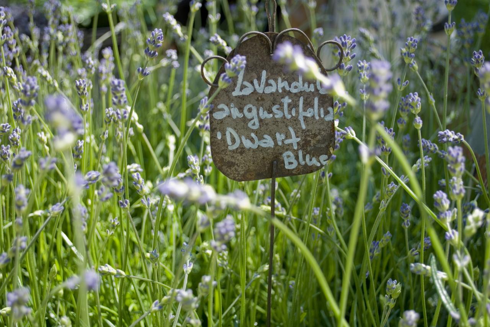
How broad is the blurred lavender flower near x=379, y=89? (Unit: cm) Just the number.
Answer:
1.2
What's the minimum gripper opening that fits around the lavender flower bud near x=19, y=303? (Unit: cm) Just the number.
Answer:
1.1
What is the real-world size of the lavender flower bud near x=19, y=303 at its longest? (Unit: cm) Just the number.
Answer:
1.8
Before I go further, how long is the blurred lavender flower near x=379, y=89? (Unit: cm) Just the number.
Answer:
3.1
